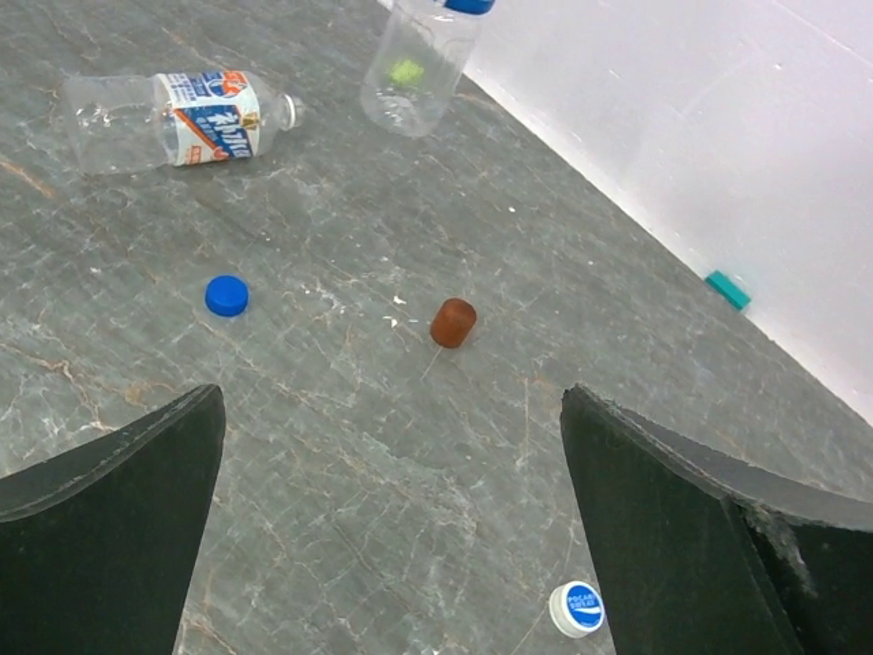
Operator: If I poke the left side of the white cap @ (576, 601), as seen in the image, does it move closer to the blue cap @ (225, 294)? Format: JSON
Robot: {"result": "no"}
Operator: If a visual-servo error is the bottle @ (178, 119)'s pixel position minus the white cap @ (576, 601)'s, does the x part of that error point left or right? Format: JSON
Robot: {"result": "left"}
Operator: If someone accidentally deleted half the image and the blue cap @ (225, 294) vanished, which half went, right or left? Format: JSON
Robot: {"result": "left"}
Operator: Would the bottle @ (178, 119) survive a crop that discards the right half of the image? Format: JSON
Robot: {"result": "yes"}
